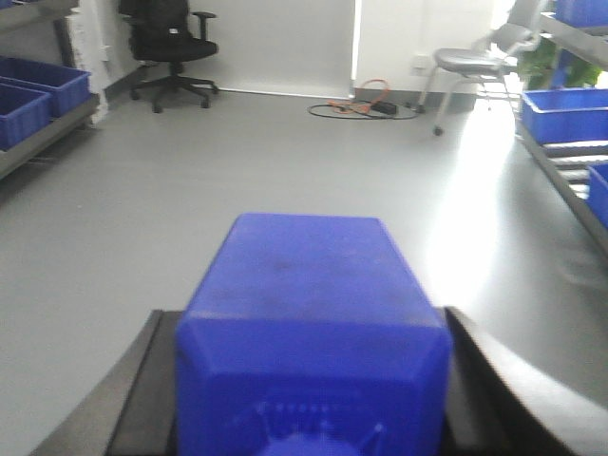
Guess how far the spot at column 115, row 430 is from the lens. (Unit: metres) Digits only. 0.072
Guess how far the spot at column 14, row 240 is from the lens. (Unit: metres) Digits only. 1.850
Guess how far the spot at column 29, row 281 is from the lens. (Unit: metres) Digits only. 1.637
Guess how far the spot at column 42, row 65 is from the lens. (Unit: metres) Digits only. 2.547
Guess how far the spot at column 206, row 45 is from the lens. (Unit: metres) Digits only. 3.272
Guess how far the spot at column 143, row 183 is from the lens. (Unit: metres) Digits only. 2.325
